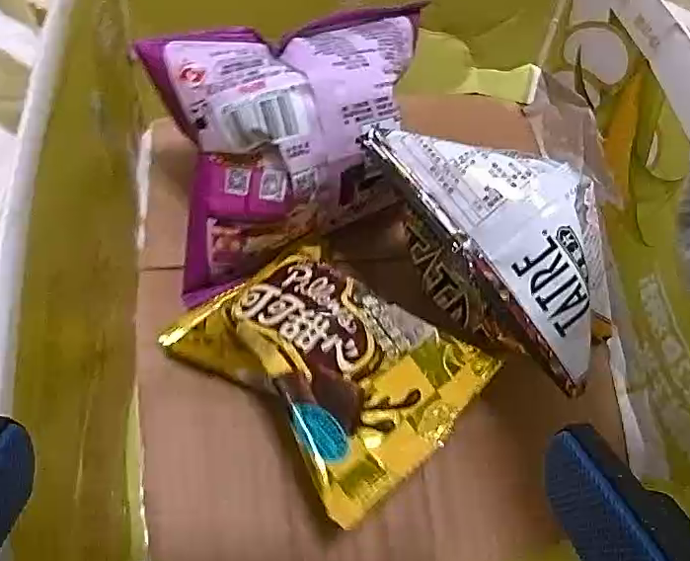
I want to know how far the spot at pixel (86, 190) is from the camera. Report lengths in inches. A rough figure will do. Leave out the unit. 8
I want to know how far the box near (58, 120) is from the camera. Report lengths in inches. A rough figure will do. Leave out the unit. 7
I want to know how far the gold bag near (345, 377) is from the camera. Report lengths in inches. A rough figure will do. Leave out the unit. 8
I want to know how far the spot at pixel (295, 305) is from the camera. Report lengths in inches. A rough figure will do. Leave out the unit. 9
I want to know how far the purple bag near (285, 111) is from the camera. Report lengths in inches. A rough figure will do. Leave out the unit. 9
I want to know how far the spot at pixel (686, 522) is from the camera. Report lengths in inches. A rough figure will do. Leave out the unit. 3
